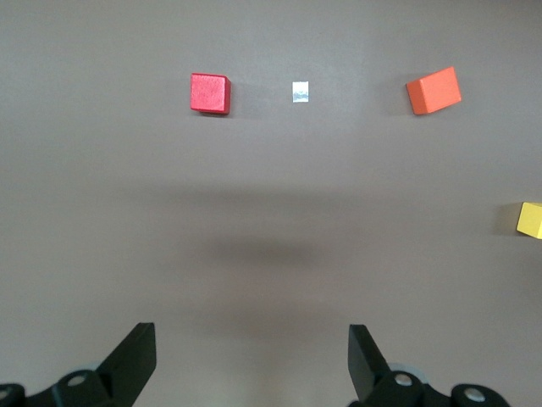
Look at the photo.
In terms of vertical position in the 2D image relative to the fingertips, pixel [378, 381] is further down.
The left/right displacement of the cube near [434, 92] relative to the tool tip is 0.23 m right.
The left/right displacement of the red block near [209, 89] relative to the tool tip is 0.08 m left.
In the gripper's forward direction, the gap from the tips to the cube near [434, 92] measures 0.31 m.
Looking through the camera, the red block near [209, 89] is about 0.45 m away.
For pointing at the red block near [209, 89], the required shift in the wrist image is up.
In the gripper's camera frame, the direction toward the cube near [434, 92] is up.
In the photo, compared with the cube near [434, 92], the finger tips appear lower.
